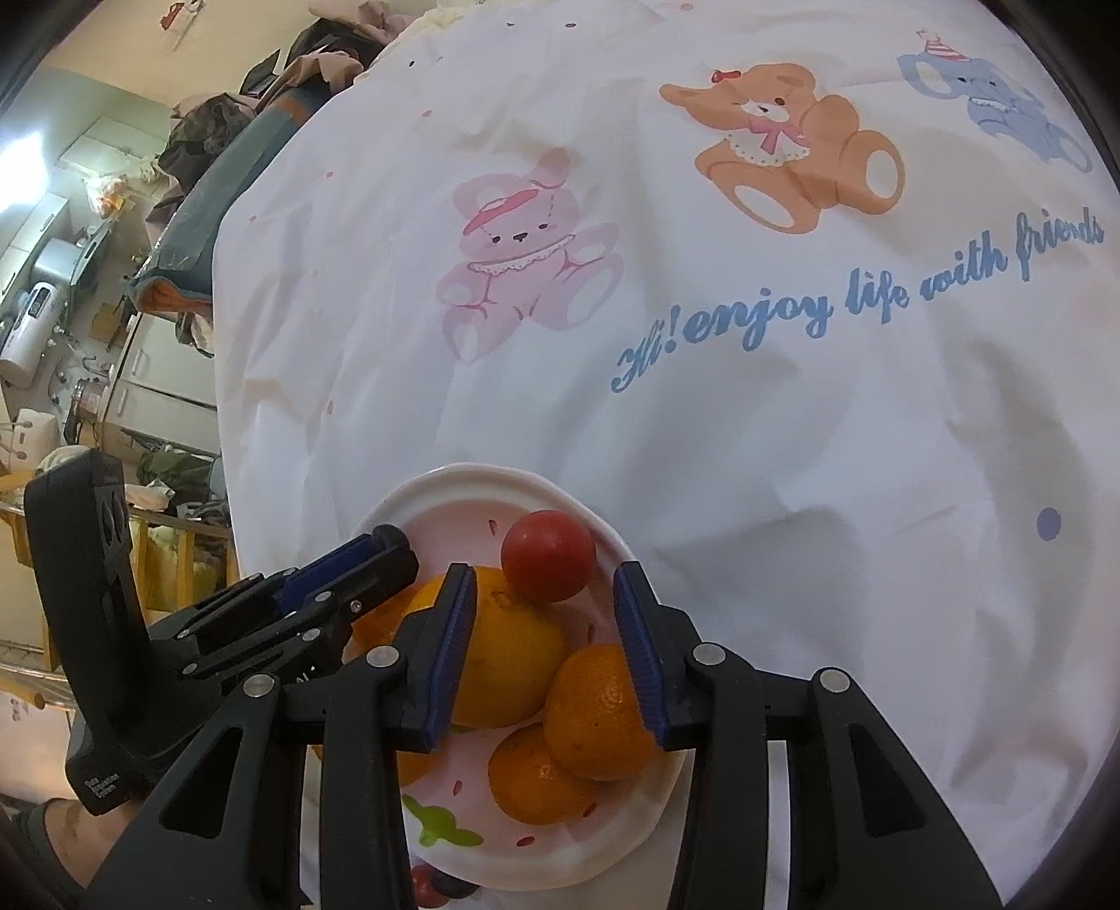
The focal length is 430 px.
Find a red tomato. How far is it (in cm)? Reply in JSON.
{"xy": [548, 555], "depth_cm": 12.9}
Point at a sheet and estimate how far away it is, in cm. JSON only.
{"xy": [771, 421], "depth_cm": 12.0}
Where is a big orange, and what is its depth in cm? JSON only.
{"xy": [508, 648], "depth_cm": 12.9}
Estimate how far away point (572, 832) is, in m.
0.126
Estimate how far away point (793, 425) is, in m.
0.116
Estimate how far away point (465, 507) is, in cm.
18.9
